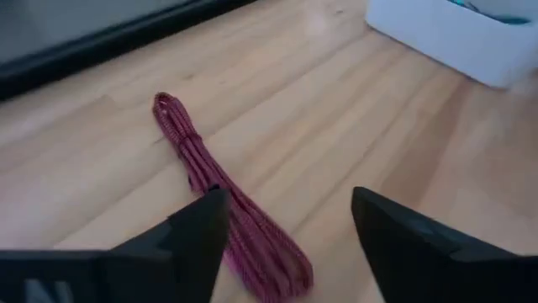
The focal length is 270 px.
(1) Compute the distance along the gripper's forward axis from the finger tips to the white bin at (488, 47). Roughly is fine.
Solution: 18 centimetres.
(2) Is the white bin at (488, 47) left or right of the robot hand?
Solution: Right.
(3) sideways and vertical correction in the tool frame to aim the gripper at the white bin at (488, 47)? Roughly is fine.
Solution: Right by 20 centimetres, up by 6 centimetres.
